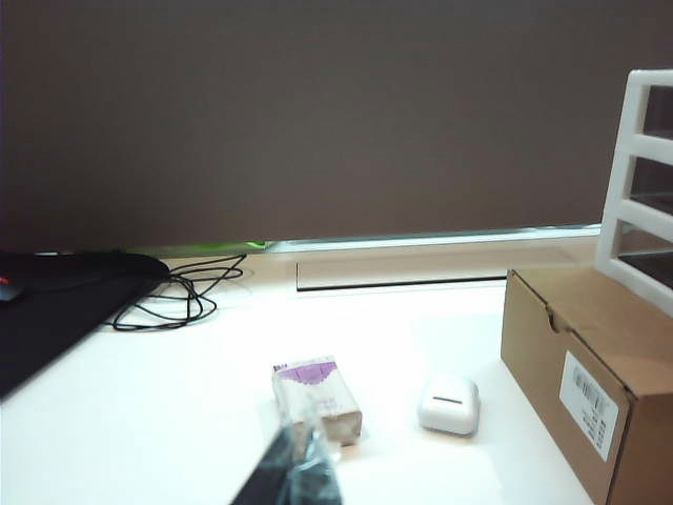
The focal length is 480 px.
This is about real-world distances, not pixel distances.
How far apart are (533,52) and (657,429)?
0.50m

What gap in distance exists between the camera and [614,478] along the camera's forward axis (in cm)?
28.0

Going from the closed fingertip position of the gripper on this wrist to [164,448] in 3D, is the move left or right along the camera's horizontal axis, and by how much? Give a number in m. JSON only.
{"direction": "left", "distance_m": 0.124}

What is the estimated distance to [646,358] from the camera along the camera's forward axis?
28.3 cm

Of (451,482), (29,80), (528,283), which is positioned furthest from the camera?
(29,80)

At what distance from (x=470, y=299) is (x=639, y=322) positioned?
0.24 metres

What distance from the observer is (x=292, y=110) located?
0.62 m

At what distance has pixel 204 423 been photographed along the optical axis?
0.38 meters

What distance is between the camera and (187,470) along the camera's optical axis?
0.33 meters

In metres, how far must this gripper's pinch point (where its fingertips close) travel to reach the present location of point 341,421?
0.26

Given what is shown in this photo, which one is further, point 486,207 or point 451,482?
point 486,207

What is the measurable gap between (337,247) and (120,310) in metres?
0.31

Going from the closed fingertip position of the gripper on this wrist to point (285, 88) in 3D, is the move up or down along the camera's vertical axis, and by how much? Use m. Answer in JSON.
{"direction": "up", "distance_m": 0.248}

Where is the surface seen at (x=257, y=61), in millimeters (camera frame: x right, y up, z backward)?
(-109, 238, -593)

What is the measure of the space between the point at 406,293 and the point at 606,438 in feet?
1.02

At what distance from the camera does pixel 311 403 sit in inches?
13.68

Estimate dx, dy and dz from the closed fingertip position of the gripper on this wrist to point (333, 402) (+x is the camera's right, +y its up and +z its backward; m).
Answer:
(0.001, -0.070, -0.252)

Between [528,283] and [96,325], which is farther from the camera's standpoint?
[96,325]

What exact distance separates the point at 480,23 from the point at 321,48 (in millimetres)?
198

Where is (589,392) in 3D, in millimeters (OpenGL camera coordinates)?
(151, -86, -298)

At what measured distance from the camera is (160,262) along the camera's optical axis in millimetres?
651

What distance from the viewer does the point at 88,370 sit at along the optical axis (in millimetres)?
450

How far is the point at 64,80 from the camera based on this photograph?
0.59 metres

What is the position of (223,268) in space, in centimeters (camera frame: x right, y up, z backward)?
(-17.0, -2.1, -66.3)

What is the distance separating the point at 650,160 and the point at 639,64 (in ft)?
1.23

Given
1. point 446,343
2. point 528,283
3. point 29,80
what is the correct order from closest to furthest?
point 528,283, point 446,343, point 29,80

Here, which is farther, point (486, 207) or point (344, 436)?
point (486, 207)
